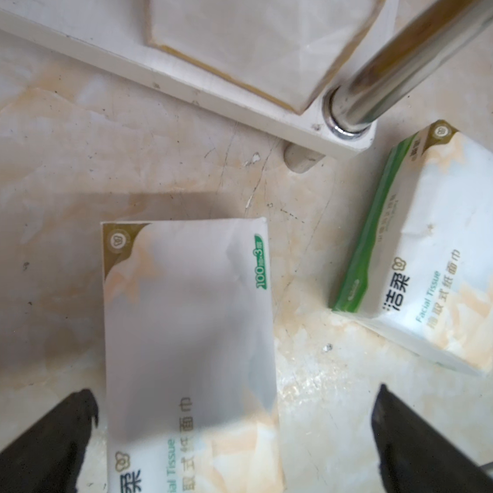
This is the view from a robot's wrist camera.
What's the distance between the gripper's fingertips and the white tissue pack at <194, 431>?
1: 5.5 centimetres
2: 3.0 centimetres
1
